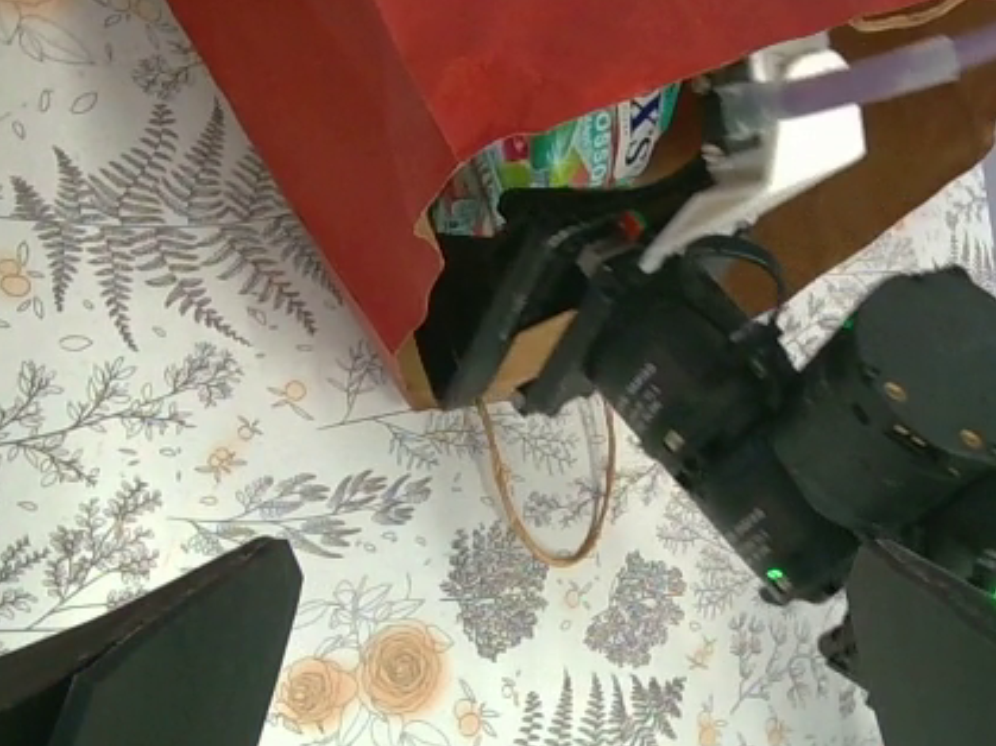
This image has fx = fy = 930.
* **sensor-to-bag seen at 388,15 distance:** 9 in.
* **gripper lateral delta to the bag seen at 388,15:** 2 in to the left.
